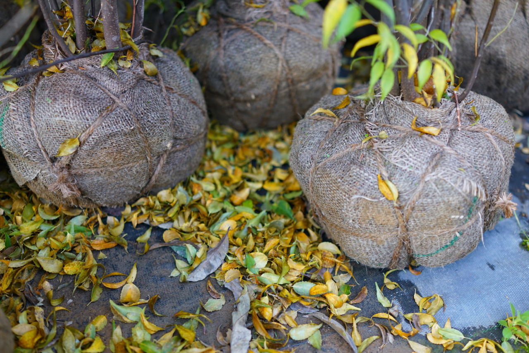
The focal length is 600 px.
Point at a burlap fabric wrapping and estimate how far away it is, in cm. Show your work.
Pixel: (417, 170)
Endpoints: (294, 173), (507, 180)
Span in the image = sqrt((507 - 294)^2 + (180 - 173)^2) = 213 px
True span: about 42.1 cm
Depth = focal length * true span / span in the image = 600 * 42.1 / 213 = 118.6 cm
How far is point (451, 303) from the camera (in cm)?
122.3
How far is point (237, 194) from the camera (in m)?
1.475
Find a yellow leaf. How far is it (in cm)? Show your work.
Pixel: (439, 79)
Endpoints: (437, 62), (440, 99)
Span in the image = sqrt((440 - 437)^2 + (99 - 62)^2) = 37 px
True span: about 6.0 cm
Depth = focal length * true span / span in the image = 600 * 6.0 / 37 = 97.3 cm
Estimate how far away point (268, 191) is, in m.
1.521
